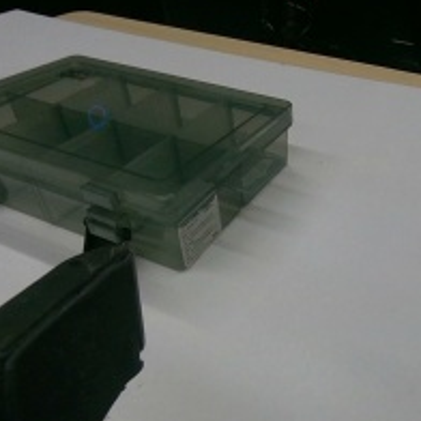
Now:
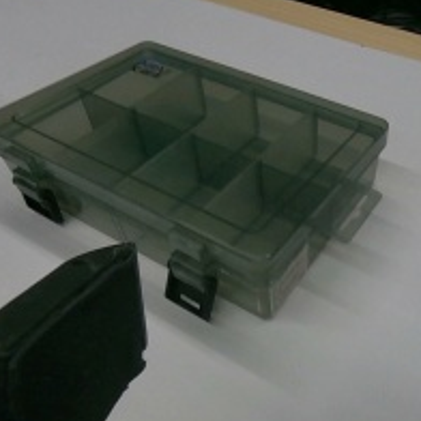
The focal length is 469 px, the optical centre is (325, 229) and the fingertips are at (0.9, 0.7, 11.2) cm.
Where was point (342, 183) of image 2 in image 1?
[250, 151]
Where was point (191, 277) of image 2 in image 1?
[105, 230]
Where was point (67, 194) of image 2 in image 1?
out of view
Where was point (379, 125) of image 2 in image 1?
[282, 106]
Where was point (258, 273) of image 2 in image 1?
[166, 214]
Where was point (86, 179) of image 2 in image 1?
[7, 150]
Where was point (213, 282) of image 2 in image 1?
[127, 233]
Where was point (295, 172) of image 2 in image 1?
[207, 144]
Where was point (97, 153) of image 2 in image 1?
[22, 134]
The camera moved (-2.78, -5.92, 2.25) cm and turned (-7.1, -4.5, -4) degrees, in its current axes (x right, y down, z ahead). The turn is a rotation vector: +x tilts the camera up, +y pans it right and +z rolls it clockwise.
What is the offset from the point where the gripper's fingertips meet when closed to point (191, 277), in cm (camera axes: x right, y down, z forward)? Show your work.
Same point in image 1: (105, 230)
Lens distortion: small
Corrected for the turn = (105, 230) rotated by (7.1, 4.5, 4) degrees = (149, 159)
Disparity in y = 159 - 277 = -118 px
Pixels from centre = 159 - 229 = -70 px
Depth = (focal length * move down - pixels from centre * move ahead) / disparity = (469 * (-5.92) - (-70) * 2.25) / (-118) = (-2776.48 - (-157.5)) / (-118) = -2618.98 / (-118) = 22.2 cm
Right of the camera = (x - centre x) * depth / focal length = (191 - 325) * 22.2 / 469 = -6.3 cm
Down from the camera = (y - centre y) * depth / focal length = (277 - 229) * 22.2 / 469 = 2.3 cm
From the fingertips = (right, down, depth) - fingertips = (-6.3, 2.3, 22.2) - (0.9, 0.7, 11.2) = (-7.2, 1.6, 11.0) cm
If I closed now, would that point be between the fingertips? no
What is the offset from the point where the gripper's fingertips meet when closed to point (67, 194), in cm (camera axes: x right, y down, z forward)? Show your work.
Same point in image 1: out of view, so can't triangulate
Depth: about 25.8 cm
Right of the camera = (x - centre x) * depth / focal length = (67 - 325) * 25.8 / 469 = -14.2 cm
Down from the camera = (y - centre y) * depth / focal length = (194 - 229) * 25.8 / 469 = -1.9 cm
From the fingertips = (right, down, depth) - fingertips = (-14.2, -1.9, 25.8) - (0.9, 0.7, 11.2) = (-15.1, -2.6, 14.6) cm
If I closed now, would that point be between the fingertips? no
